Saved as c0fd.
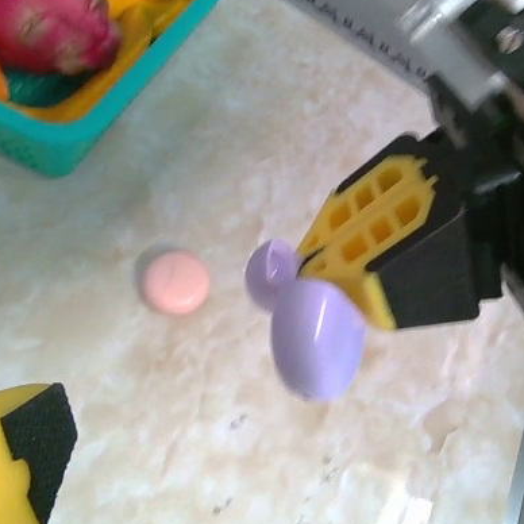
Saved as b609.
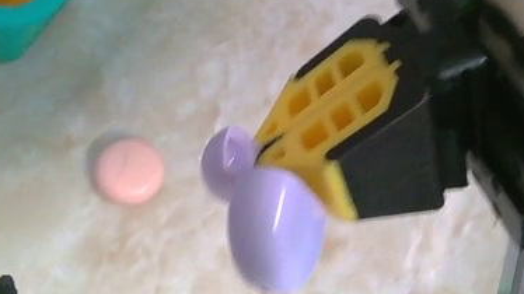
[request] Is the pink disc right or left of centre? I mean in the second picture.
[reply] left
